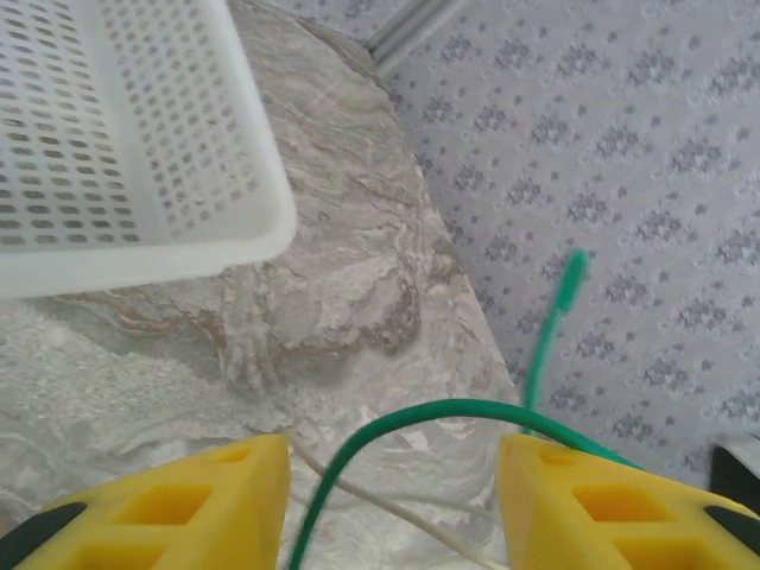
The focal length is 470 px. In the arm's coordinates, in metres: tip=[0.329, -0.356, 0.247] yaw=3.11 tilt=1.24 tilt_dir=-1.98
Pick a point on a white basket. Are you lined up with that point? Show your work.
White basket: pixel (154, 255)
Spot straight below the gripper: (51, 551)
Error right in the image ≈ -0.028 m (measured in the arm's xy plane; from this camera angle, the point appears right of the landing spot)
Error up in the image ≈ 0.103 m
Image right, in the arm's axes = (cos(yaw), sin(yaw)) = (cos(3.11), sin(3.11)) = (-1.000, 0.032)
Image up, in the arm's axes = (-sin(yaw), cos(yaw)) = (-0.032, -1.000)
Move = error right × image right + error up × image up = -0.028 × (-1.000, 0.032) + 0.103 × (-0.032, -1.000) = (0.025, -0.104) m
New position = tip + move = (0.329, -0.356) + (0.025, -0.104) = (0.354, -0.460) m
Length of the move = √(0.025² + (-0.104)²) = 0.107 m
Lined up (within 0.02 m)? 0.107 ≥ 0.02, so no
